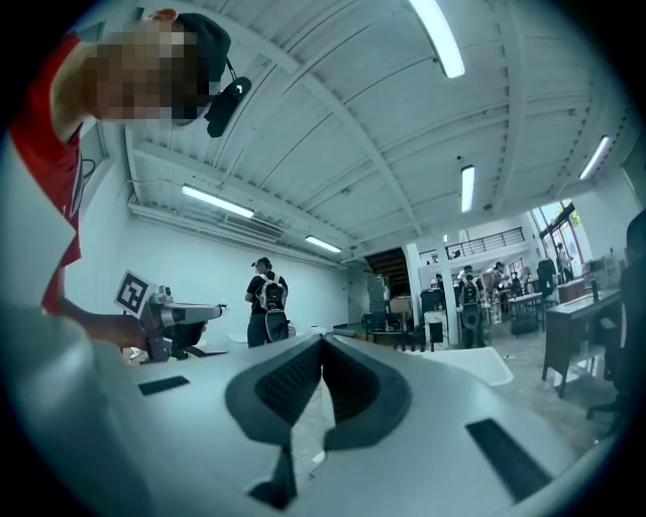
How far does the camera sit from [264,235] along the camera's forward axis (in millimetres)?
3263

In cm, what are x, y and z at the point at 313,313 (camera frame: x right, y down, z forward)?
(-40.5, 168.7, 457.2)

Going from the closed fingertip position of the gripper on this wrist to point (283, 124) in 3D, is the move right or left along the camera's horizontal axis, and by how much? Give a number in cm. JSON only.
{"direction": "left", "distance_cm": 46.0}

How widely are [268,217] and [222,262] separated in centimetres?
147.1

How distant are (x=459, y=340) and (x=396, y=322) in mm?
1737

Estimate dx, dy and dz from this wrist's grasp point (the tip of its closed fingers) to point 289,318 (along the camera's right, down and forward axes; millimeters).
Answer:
(-1009, 1565, 3832)

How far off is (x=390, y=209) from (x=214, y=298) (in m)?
4.067

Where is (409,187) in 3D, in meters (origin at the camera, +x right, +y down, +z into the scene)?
(1.384, -1.205, 2.226)

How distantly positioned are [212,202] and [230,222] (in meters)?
0.667

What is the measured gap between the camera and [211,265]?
2848 millimetres

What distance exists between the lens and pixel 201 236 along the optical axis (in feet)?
9.103

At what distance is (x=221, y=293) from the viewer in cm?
285.8

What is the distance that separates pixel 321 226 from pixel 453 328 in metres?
3.723

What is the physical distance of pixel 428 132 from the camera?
1.281 metres

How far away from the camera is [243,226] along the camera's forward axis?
2.800 m

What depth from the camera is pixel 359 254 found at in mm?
4643

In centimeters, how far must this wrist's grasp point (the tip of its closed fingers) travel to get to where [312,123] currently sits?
193.4

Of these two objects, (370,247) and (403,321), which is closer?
(403,321)

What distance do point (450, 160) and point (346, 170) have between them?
5.053 feet

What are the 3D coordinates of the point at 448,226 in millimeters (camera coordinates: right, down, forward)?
(3051, -816, 3166)

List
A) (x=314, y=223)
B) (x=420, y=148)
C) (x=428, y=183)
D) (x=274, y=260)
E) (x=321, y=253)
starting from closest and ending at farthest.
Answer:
(x=420, y=148), (x=428, y=183), (x=314, y=223), (x=274, y=260), (x=321, y=253)

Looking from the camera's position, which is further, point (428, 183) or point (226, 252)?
point (226, 252)

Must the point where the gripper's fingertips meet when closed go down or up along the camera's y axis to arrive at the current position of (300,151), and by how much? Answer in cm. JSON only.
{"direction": "up", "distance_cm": 139.1}

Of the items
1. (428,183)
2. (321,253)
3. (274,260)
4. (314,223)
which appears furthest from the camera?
(321,253)

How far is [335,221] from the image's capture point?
3309mm

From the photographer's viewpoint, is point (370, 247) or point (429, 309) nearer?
point (429, 309)

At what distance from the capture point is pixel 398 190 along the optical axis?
6.915 feet
